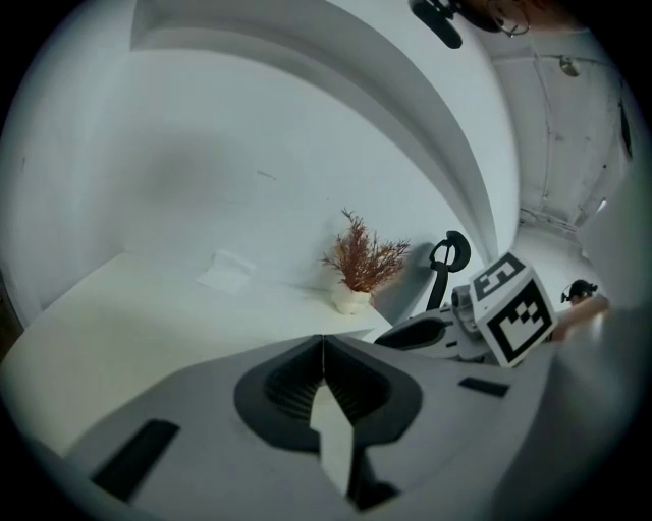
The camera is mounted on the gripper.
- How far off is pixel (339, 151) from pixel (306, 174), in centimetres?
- Somewhere around 11.9 centimetres.
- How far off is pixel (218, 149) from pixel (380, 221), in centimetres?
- Somewhere around 51.0 centimetres.
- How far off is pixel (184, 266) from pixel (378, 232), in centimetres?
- Somewhere around 59.5 centimetres.
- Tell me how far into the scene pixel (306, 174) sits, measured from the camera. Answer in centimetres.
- It's roughly 35.9 centimetres from the lens.
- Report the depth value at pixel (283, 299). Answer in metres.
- Close to 0.380 metres.
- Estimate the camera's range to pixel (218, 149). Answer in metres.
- Roughly 0.256 metres.
